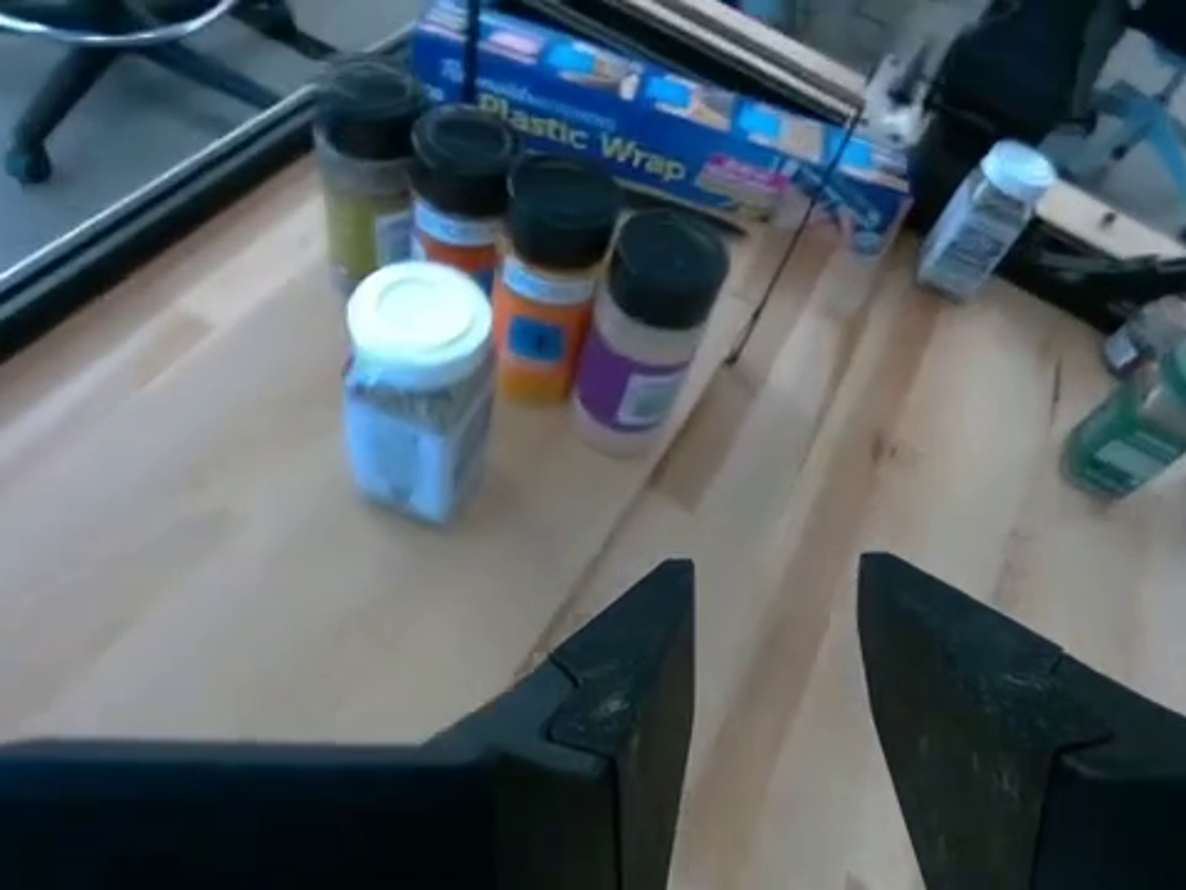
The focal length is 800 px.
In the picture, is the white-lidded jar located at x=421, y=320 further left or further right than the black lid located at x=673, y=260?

left

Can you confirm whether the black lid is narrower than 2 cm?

no

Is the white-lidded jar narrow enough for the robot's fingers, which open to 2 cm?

no

